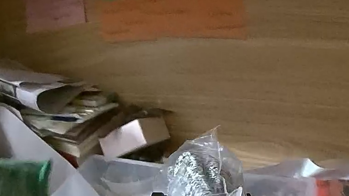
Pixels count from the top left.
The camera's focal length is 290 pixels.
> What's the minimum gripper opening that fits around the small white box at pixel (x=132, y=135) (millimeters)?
I'd estimate 37 millimeters.
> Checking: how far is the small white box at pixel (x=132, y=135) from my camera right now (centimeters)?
35.5 centimeters, roughly.
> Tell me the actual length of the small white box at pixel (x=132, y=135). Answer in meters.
My estimate is 0.097 meters.
